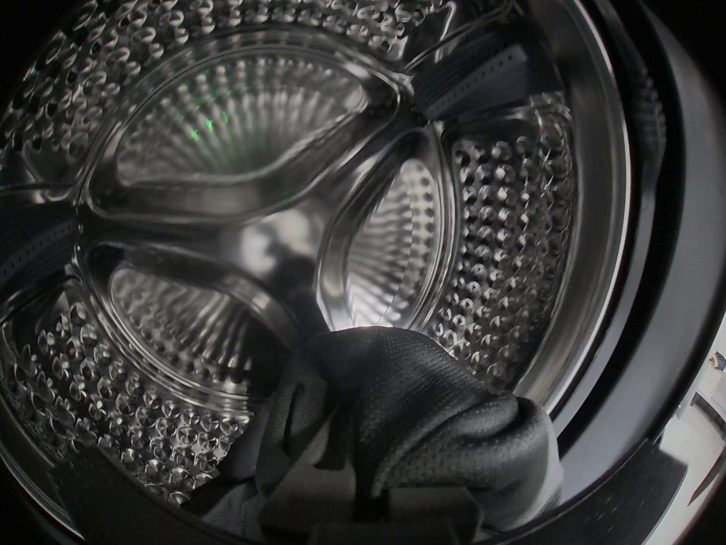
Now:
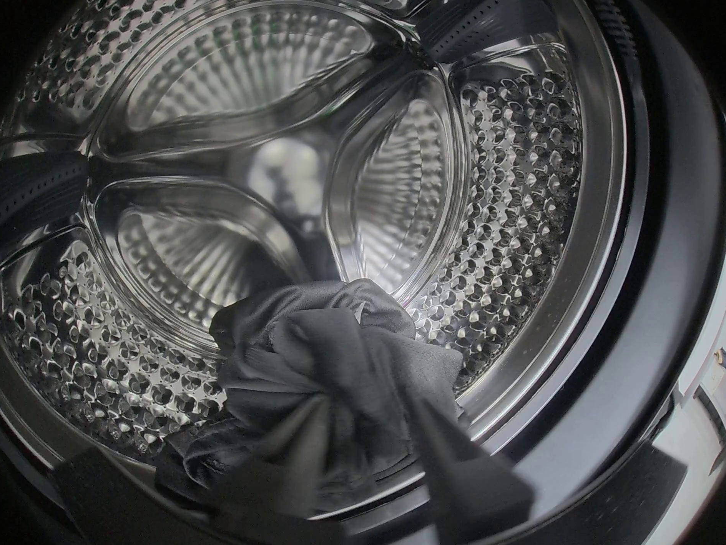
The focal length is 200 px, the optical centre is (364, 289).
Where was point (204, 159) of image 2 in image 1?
[196, 231]
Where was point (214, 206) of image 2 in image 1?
[208, 278]
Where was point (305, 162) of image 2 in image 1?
[297, 236]
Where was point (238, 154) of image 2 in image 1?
[229, 230]
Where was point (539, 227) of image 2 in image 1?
[528, 290]
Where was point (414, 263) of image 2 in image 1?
[406, 317]
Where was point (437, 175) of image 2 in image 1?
[428, 232]
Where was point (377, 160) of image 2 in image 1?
[369, 226]
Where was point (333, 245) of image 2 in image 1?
[327, 313]
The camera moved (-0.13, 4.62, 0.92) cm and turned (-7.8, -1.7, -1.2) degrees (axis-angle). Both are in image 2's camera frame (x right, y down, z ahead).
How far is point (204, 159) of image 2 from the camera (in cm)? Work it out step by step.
Match in image 1: (196, 231)
Lens distortion: too large to triangulate
Estimated depth ≈ 13.8 cm
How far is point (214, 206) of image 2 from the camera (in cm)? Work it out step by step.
Match in image 1: (208, 278)
Lens distortion: too large to triangulate
Estimated depth ≈ 16.3 cm
